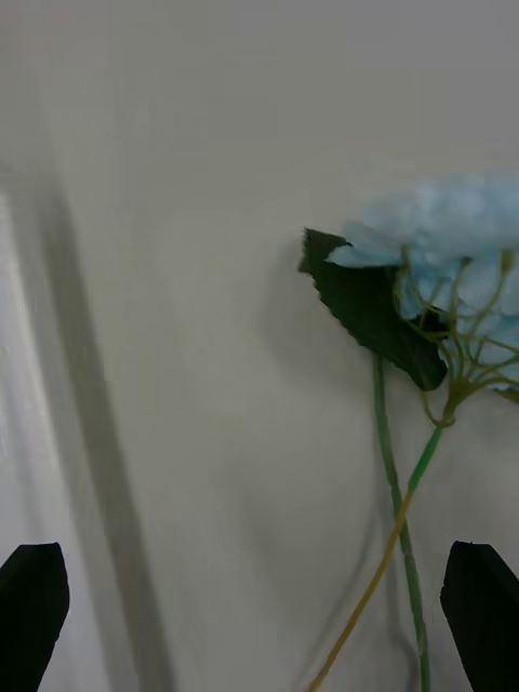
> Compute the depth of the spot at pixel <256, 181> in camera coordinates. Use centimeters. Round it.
Somewhere near 24 cm.
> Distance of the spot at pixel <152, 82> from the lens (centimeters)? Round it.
It's roughly 24 cm from the lens.
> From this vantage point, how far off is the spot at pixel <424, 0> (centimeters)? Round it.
Depth: 26 cm.
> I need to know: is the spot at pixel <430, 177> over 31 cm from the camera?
no
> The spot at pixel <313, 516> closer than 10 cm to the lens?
no
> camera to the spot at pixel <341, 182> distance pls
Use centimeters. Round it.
About 24 cm from the camera.
